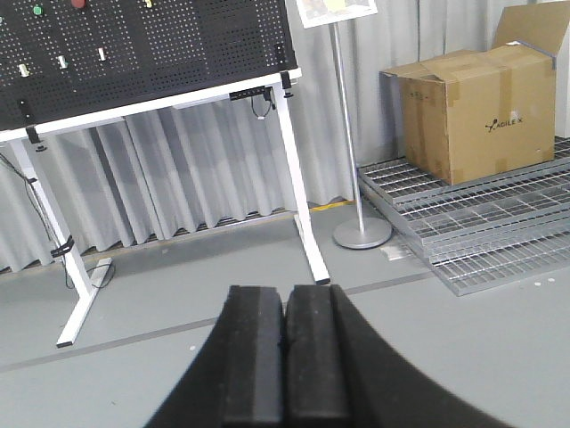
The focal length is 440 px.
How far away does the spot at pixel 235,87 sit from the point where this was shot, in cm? 151.9 cm
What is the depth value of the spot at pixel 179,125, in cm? 222.9 cm
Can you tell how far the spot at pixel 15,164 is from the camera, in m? 2.251 m
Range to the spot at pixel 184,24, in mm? 1449 mm
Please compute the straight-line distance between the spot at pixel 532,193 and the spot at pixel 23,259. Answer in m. 2.553 m
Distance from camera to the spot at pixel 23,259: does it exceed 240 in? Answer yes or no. no
